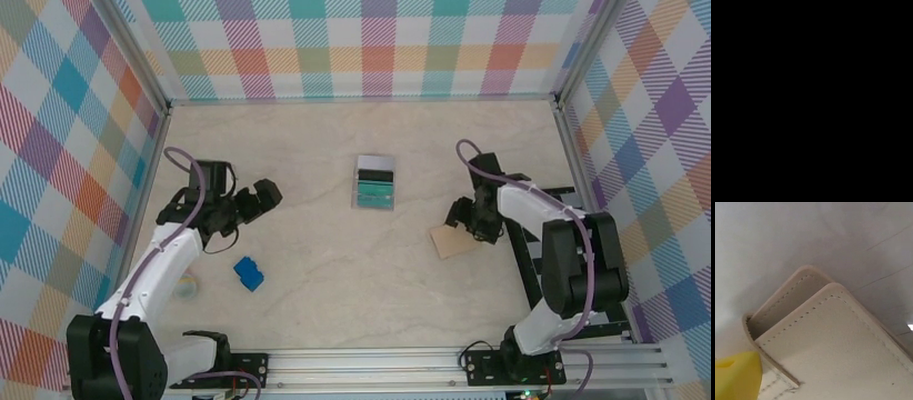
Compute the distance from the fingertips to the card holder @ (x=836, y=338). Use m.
0.010 metres

